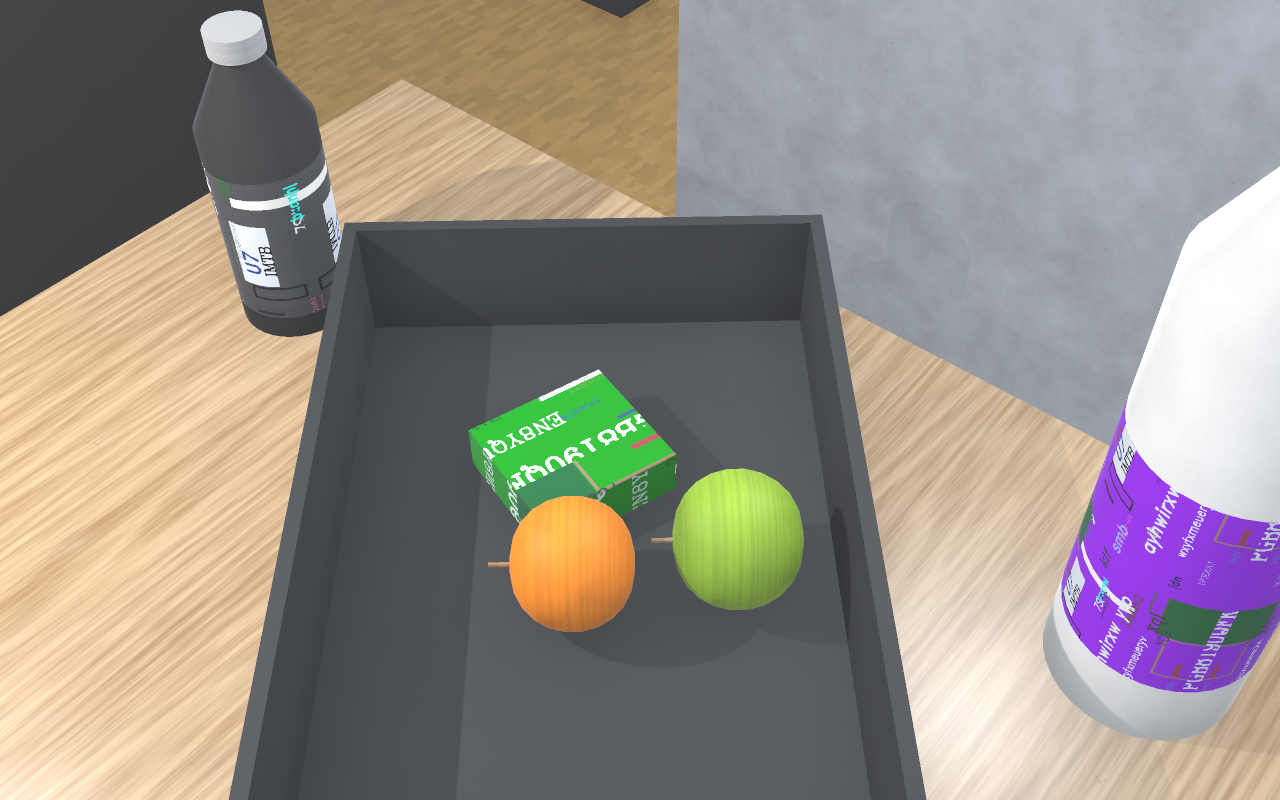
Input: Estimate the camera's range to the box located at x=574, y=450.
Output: about 0.690 meters
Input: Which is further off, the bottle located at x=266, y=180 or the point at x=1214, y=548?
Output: the bottle located at x=266, y=180
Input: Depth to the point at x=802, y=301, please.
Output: about 0.782 meters
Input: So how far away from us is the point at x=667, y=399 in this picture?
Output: about 0.753 meters
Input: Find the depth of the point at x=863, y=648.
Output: about 0.600 meters
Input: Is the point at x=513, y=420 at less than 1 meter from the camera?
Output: yep
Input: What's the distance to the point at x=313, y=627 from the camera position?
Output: about 0.624 meters
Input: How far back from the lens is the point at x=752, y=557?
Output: about 0.612 meters
